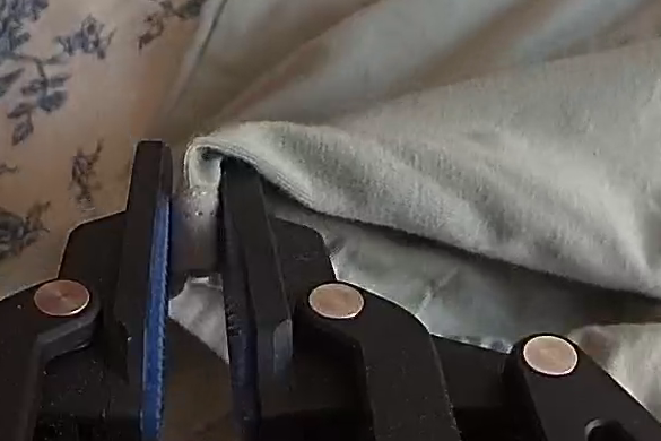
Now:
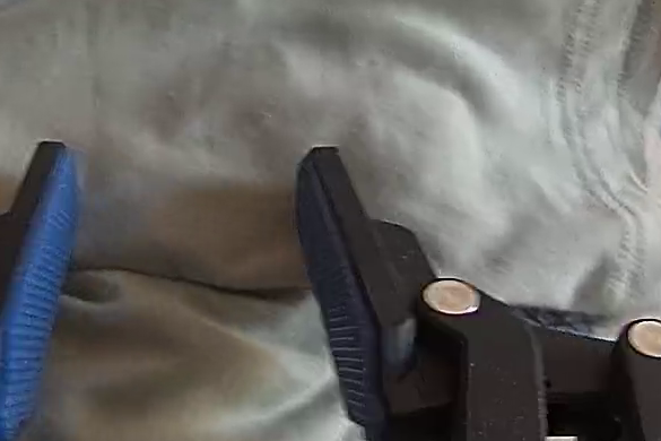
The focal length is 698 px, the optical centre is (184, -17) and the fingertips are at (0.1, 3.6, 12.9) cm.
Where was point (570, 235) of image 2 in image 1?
out of view
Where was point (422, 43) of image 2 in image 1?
out of view
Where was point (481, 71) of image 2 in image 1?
out of view
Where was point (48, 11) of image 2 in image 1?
[611, 73]
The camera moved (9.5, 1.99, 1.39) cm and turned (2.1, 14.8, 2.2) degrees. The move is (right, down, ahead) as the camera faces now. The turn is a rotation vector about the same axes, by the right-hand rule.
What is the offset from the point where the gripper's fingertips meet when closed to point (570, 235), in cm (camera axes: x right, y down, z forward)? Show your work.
Match in image 1: out of view, so can't triangulate
Depth by eye: about 11.8 cm
Right of the camera: about 7.8 cm
Down from the camera: about 5.1 cm
Offset = (right, down, depth) - fingertips = (7.8, 5.1, 11.8) - (0.1, 3.6, 12.9) = (7.7, 1.5, -1.1) cm
Between the fingers? no
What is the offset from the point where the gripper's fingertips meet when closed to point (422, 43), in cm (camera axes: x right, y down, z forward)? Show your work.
Match in image 1: out of view, so can't triangulate
Depth by eye: about 14.3 cm
Right of the camera: about 5.1 cm
Down from the camera: about 1.3 cm
Offset = (right, down, depth) - fingertips = (5.1, 1.3, 14.3) - (0.1, 3.6, 12.9) = (5.0, -2.3, 1.4) cm
Between the fingers? no
